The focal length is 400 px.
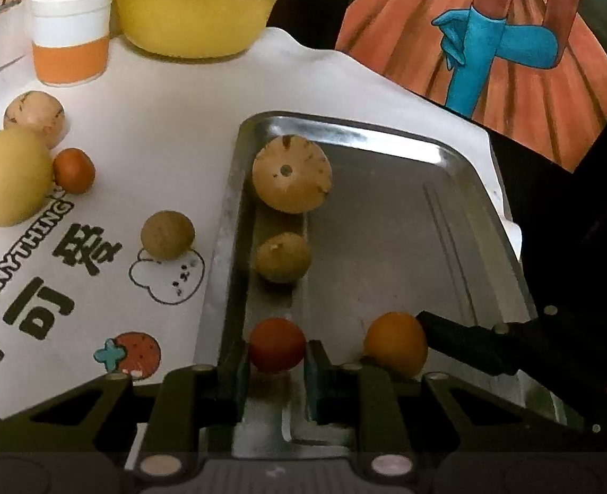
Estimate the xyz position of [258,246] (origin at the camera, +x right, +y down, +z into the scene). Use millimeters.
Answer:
(-27, 0, 233)

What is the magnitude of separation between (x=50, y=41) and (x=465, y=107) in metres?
0.721

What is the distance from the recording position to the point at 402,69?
0.704m

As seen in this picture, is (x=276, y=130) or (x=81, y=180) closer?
(x=81, y=180)

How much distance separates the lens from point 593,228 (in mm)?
785

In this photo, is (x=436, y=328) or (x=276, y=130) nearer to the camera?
(x=436, y=328)

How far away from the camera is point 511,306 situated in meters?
0.235

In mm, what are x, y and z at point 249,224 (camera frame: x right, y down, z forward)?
(-33, -14, 238)

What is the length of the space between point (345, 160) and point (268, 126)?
0.069 meters

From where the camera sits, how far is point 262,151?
241 millimetres

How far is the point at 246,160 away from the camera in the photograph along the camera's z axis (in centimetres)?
26.9

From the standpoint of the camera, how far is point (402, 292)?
236 mm

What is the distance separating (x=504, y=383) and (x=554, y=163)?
2.449ft

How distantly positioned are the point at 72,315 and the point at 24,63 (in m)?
0.293

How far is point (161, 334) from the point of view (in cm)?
17.8

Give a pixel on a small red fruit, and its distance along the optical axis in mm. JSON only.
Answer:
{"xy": [277, 345], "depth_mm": 142}

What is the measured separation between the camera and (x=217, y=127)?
310 millimetres
